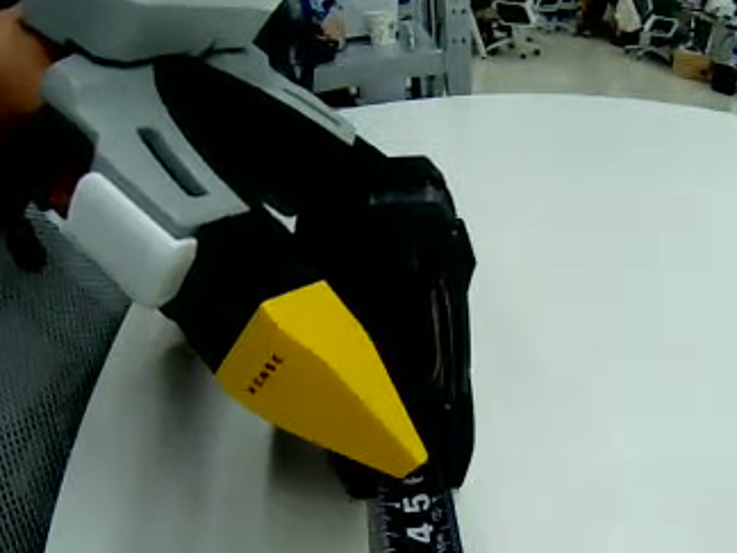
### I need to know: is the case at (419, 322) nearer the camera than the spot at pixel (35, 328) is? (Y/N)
Y.

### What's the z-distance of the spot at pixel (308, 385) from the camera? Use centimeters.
10.1 cm.

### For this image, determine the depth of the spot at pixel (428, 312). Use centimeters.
11.6 cm.

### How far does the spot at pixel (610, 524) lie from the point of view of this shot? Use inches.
4.7 in.

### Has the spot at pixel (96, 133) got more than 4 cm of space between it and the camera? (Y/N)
Y.

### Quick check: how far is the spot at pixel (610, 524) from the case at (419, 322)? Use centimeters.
8.7 cm.

